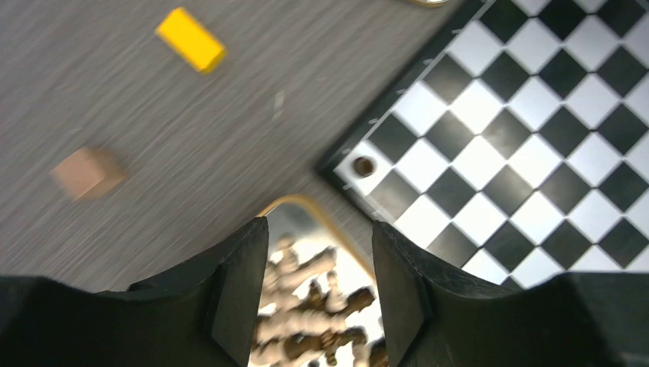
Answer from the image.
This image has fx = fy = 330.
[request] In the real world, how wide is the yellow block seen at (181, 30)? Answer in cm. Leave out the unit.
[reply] 2.9
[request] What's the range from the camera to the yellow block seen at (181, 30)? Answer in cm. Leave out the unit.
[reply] 26.6
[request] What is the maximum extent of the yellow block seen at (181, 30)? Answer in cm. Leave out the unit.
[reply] 5.4
